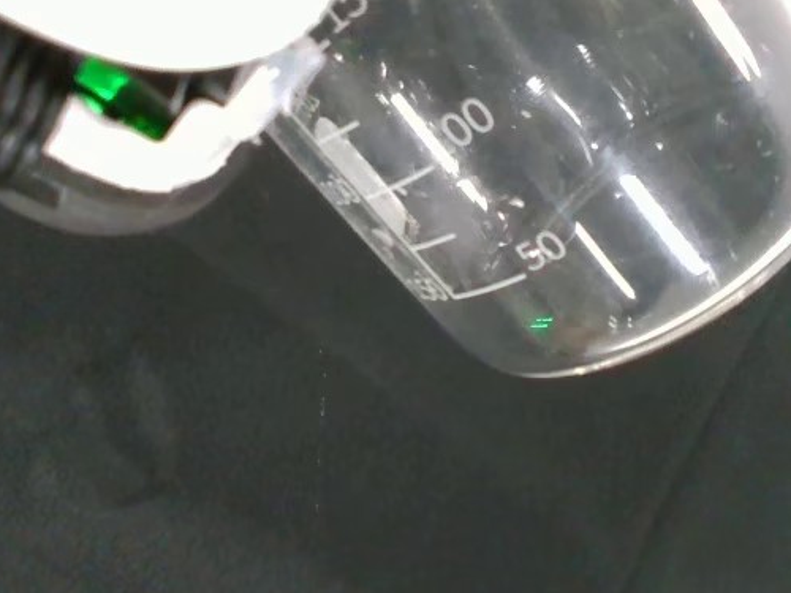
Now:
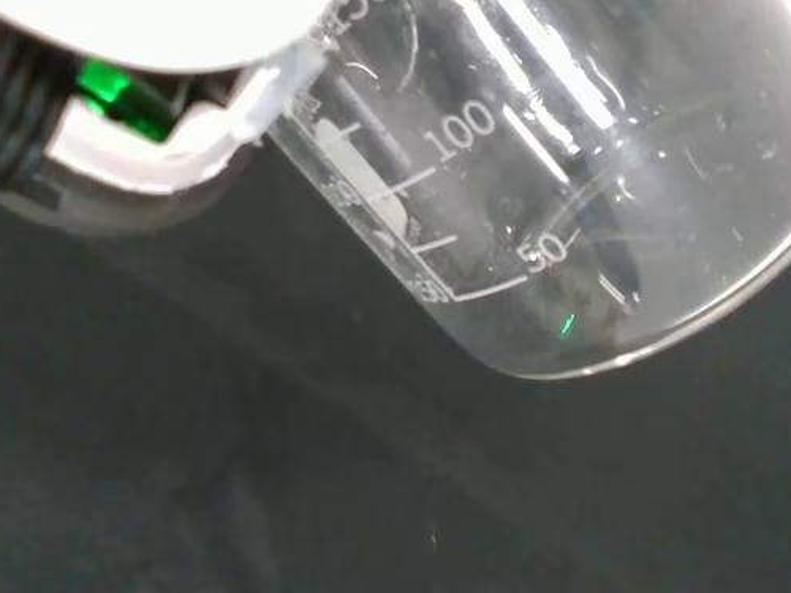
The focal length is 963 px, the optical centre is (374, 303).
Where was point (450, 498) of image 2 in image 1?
[339, 379]
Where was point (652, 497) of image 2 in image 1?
[516, 381]
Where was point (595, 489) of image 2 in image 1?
[468, 373]
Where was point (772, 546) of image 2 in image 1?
[608, 425]
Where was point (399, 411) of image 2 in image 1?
[300, 296]
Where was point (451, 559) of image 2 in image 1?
[336, 433]
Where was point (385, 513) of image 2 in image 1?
[279, 391]
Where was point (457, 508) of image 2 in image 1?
[346, 388]
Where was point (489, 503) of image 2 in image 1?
[374, 384]
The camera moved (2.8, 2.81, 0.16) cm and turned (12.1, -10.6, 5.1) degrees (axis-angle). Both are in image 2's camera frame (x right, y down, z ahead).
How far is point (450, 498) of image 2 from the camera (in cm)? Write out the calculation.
Match in image 1: (339, 379)
Lens distortion: small
Corrected for the turn = (339, 379) rotated by (-12.1, 10.6, -5.1) degrees = (538, 588)
Parallax in y = 588 - 498 = 90 px
Pixels from centre = 588 - 303 = 285 px
Depth = (focal length · move down - pixels from centre · move ahead) / parallax = (963 · 2.81 - 285 · 0.16) / 90 = (2706.03 - 45.6) / 90 = 2660.43 / 90 = 29.6 cm
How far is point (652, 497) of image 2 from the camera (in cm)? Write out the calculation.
Match in image 1: (516, 381)
Lens distortion: small
Corrected for the turn = (516, 381) rotated by (-12.1, 10.6, -5.1) degrees = (732, 579)
Parallax in y = 579 - 497 = 82 px
Pixels from centre = 579 - 303 = 276 px
Depth = (focal length · move down - pixels from centre · move ahead) / parallax = (963 · 2.81 - 276 · 0.16) / 82 = (2706.03 - 44.16) / 82 = 2661.87 / 82 = 32.5 cm
